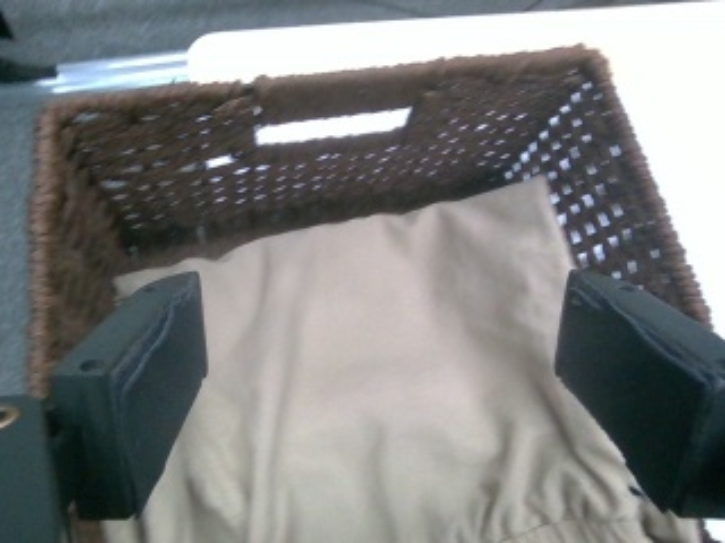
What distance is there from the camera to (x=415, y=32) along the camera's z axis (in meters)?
0.427

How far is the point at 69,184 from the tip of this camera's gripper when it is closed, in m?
0.154

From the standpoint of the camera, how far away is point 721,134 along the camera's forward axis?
16.15 inches

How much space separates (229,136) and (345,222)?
9.2 centimetres

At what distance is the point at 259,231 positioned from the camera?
310mm

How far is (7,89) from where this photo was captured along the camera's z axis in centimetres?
104.2

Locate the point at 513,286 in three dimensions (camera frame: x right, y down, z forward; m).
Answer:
(0.078, 0.008, 0.261)

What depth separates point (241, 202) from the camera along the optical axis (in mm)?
292

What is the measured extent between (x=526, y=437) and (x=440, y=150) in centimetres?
16.6

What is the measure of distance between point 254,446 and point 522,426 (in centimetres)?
13.4

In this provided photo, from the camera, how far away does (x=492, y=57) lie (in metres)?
0.236

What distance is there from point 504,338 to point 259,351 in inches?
5.12

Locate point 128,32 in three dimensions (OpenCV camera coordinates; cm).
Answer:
(-51.7, -52.7, 104.7)

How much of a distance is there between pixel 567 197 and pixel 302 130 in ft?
0.492

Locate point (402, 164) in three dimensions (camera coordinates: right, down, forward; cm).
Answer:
(2.4, -6.6, 30.2)

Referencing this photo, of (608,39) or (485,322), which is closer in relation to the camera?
(485,322)

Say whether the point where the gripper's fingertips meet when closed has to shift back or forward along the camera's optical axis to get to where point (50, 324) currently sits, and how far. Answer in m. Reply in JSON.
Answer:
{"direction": "forward", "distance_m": 0.050}

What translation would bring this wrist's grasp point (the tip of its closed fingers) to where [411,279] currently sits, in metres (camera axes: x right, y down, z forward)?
(0.025, -0.003, 0.173)

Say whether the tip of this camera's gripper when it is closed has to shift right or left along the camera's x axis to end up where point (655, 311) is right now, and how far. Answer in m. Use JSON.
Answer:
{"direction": "right", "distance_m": 0.046}

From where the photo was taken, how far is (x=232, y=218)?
30.6cm

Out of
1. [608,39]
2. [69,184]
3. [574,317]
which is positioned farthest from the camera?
[608,39]

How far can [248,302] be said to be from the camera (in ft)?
0.897

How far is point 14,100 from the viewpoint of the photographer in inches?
41.43

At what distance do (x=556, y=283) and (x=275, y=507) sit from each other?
177 mm

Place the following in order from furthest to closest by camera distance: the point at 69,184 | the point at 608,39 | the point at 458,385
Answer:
the point at 608,39 > the point at 458,385 > the point at 69,184

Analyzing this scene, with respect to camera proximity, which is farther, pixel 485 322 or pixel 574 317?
pixel 485 322

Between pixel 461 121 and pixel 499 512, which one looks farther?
pixel 461 121
